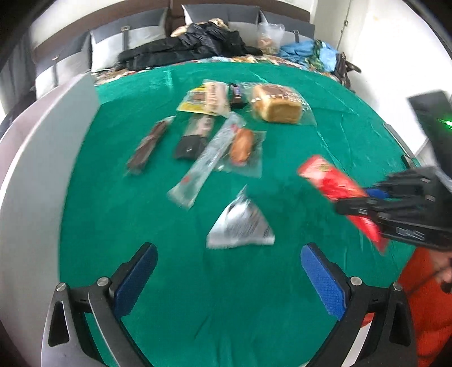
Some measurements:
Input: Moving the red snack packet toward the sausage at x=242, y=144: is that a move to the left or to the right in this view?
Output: Left.
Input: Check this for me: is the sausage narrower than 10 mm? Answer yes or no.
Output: No.
